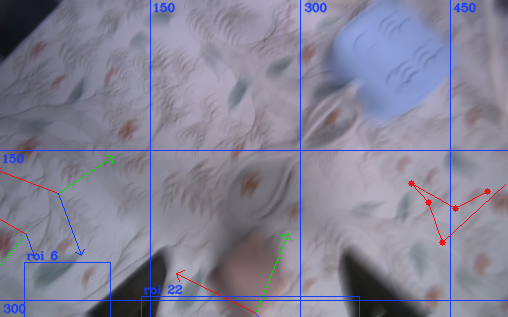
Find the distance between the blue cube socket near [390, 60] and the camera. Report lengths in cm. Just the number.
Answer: 16.6
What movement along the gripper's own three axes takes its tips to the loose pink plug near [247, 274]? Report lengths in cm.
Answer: 0.4 left, 3.5 down and 1.6 forward
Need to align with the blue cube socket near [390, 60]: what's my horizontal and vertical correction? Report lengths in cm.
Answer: 12.9 right and 9.0 up
